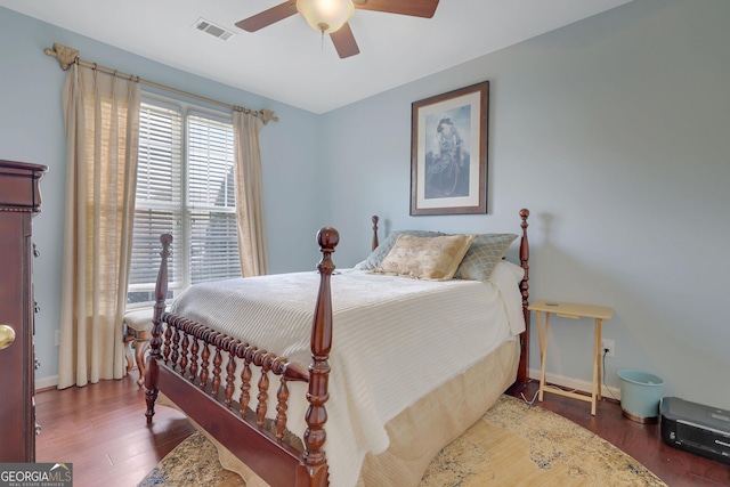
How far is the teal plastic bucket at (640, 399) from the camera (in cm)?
208.6
